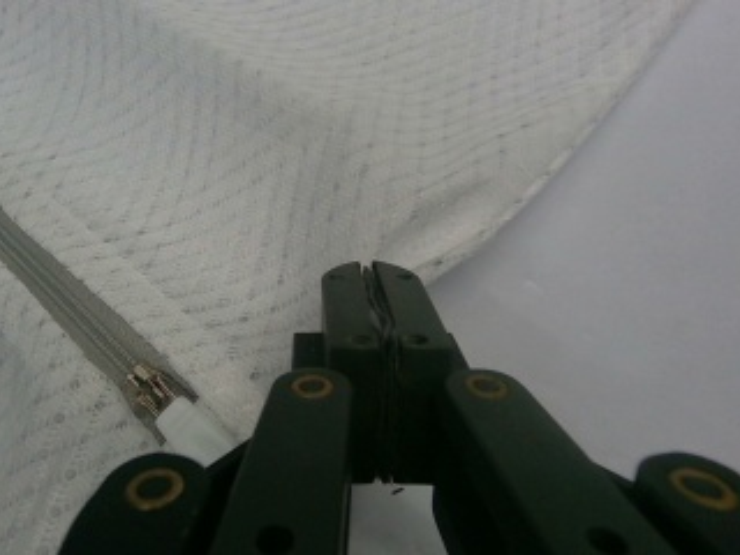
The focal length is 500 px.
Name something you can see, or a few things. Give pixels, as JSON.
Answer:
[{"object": "small metal zip slider", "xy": [146, 389]}]

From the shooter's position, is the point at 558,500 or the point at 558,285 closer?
the point at 558,500

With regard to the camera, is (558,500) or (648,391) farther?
(648,391)

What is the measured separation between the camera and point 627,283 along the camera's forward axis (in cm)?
15.4

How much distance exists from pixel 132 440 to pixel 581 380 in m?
0.116

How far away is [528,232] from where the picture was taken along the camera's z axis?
15.2 cm

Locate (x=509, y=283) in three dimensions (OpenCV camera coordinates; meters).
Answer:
(0.039, 0.002, 0.146)

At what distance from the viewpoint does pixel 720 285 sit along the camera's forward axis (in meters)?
0.156

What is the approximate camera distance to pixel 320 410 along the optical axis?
6.7 centimetres

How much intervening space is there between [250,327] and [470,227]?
6.5 centimetres

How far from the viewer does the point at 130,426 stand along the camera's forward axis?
0.107m

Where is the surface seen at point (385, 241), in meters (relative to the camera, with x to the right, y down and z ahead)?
(0.004, -0.010, 0.140)

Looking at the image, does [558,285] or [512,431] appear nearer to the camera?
[512,431]

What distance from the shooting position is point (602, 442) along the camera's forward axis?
13.9 centimetres

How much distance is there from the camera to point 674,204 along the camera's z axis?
16.4 centimetres

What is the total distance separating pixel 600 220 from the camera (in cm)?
16.0

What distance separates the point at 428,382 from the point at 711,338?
0.114 m
